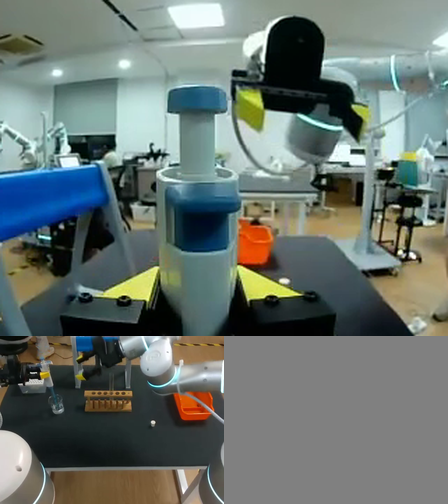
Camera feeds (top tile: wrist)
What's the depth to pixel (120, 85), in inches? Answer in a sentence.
The z-distance from the camera to pixel (120, 85) is 214.0 in.
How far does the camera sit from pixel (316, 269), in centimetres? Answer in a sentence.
In camera coordinates, pixel (316, 269) has a depth of 69.5 cm.
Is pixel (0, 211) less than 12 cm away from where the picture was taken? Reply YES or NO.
NO
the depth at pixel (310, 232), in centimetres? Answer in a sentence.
The camera sees pixel (310, 232) at a depth of 359.1 cm.
